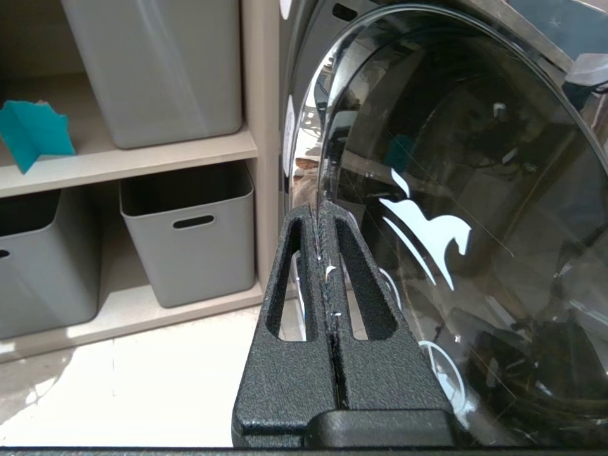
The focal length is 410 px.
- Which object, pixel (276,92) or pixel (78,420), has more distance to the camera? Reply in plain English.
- As for pixel (276,92) and pixel (78,420), the farther away is pixel (78,420).
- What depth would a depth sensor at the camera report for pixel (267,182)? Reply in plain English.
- The estimated depth of pixel (267,182) from the camera is 28.3 inches.
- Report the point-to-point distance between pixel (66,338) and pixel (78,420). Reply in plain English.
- Measured in 3D, the distance from pixel (66,338) to pixel (78,420) is 7.2 inches.
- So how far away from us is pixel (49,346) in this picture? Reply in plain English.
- Pixel (49,346) appears at a camera distance of 34.8 inches.
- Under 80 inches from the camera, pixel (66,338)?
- Yes.
